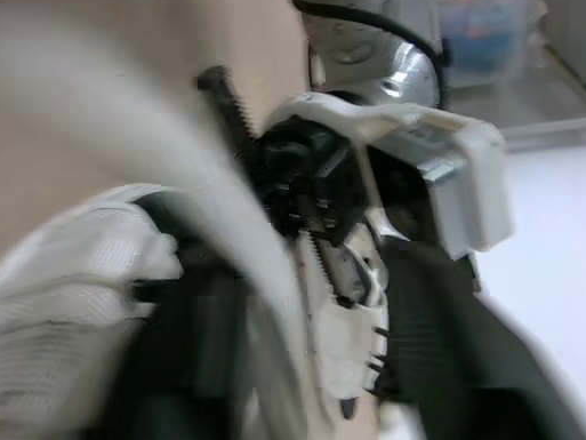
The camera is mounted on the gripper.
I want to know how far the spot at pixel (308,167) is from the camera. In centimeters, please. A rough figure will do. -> It's roughly 19 cm from the lens.
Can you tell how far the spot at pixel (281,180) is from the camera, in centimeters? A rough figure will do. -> Estimated at 20 cm.
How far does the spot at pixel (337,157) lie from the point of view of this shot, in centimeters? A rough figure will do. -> Maybe 19 cm.
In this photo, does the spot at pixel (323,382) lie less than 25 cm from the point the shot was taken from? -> No.
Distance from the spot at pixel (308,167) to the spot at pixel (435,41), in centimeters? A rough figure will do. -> Around 11 cm.
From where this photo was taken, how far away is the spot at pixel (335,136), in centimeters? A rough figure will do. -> Its depth is about 19 cm.
